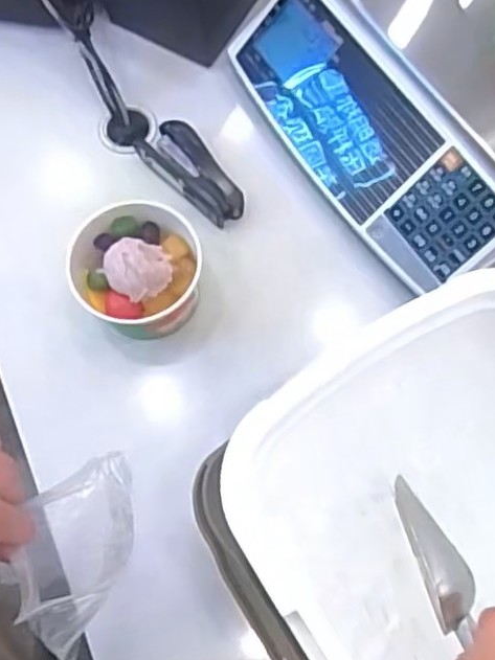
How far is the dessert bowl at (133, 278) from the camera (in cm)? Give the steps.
Endpoints: (138, 200), (138, 339)
Actual size: about 12.0 cm
Size in pixels = 339 - 200 = 139 px
Focal length: about 710 px
Depth = focal length * actual size / size in pixels = 710 * 12.0 / 139 = 61.3 cm
